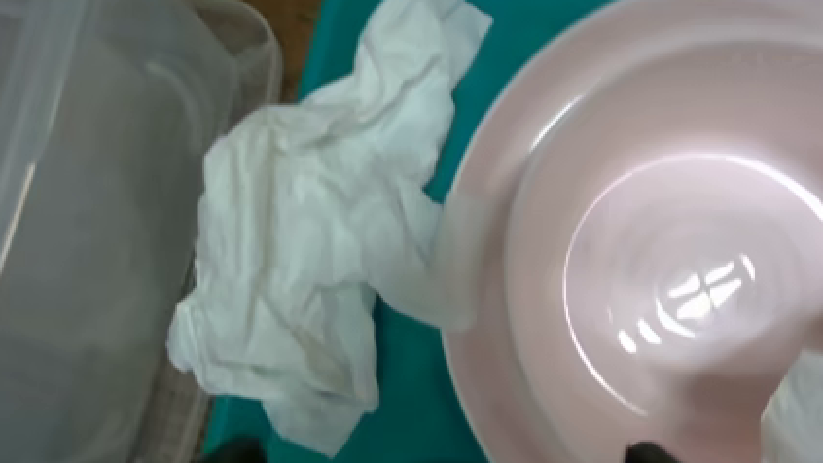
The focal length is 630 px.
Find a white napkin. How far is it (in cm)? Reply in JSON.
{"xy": [318, 211], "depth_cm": 18.5}
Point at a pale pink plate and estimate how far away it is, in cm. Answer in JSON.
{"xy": [777, 146], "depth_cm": 18.8}
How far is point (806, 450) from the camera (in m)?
0.13
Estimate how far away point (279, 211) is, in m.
0.18
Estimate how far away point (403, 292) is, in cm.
17.9
